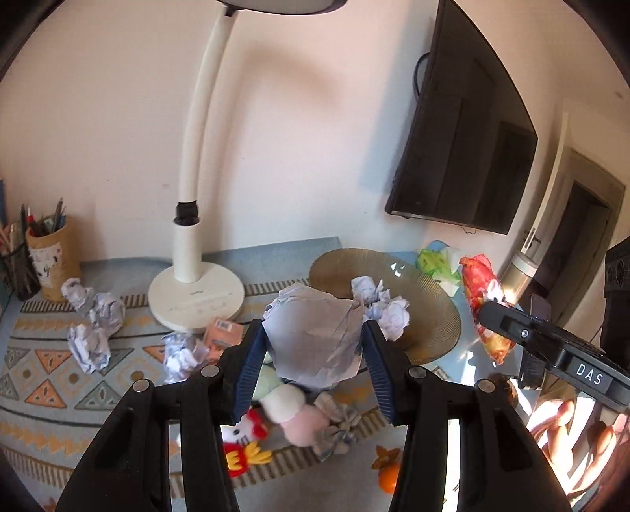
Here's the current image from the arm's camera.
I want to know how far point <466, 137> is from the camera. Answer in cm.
Roughly 42.3 centimetres
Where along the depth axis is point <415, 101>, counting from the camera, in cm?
Roughly 42.8 centimetres
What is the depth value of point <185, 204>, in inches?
Roughly 11.6 inches
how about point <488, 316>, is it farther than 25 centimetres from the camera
No
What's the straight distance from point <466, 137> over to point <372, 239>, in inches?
Roughly 14.2 inches
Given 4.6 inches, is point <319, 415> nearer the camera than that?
No
